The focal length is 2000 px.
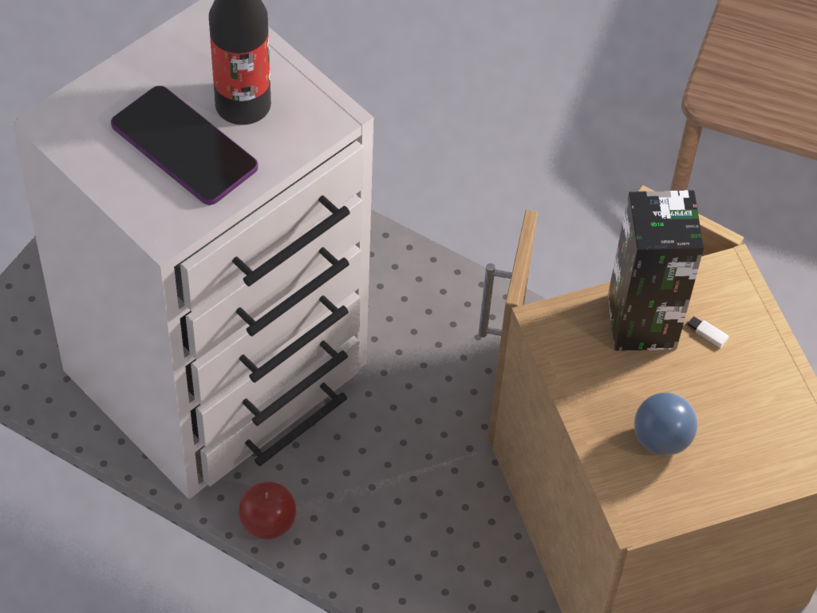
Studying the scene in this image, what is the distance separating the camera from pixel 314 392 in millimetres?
2459

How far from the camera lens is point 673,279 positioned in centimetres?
208.2

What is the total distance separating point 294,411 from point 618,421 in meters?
0.48

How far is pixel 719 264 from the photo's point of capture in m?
2.26

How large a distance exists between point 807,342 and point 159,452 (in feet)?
4.91

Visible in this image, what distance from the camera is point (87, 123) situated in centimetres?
211.7

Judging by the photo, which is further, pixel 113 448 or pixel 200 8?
pixel 113 448

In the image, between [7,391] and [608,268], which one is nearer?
[7,391]

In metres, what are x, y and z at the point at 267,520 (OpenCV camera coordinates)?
(-0.166, 0.252, 2.355)

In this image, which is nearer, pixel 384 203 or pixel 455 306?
pixel 455 306

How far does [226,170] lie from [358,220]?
0.705 ft

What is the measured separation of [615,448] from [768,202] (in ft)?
5.43

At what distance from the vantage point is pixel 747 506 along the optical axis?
6.859ft

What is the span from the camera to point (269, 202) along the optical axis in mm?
2090

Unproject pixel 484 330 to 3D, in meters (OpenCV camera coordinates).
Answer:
(0.094, 0.029, 2.458)

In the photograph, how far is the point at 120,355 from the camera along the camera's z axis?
230.1cm

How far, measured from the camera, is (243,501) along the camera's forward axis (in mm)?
2371
